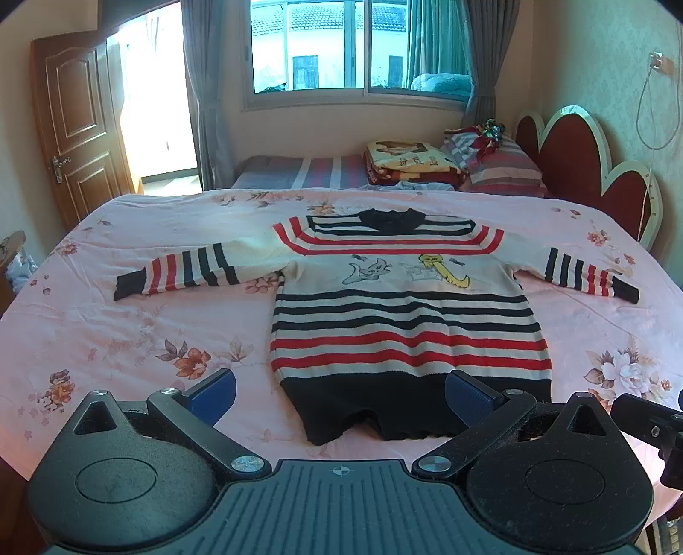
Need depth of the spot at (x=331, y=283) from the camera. 54.1 cm
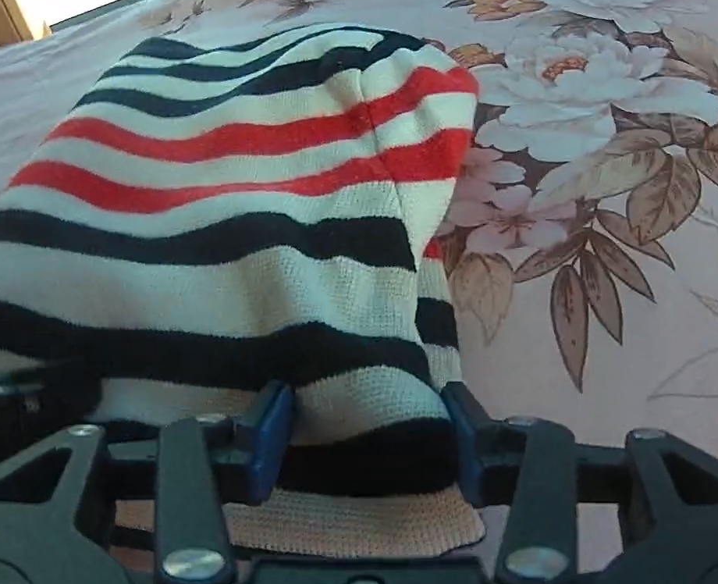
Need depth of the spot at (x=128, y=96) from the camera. 27.9 cm
